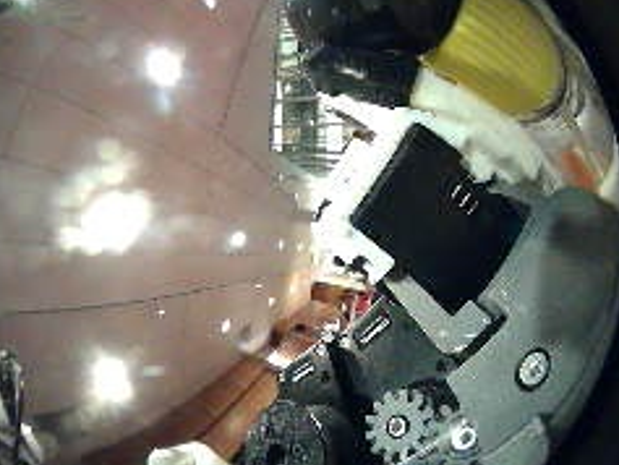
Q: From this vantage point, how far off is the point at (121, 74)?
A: 3.3 ft
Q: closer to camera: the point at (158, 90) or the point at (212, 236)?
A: the point at (158, 90)
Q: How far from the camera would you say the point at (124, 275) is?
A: 4.9 ft
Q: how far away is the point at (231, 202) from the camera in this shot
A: 10.1 ft
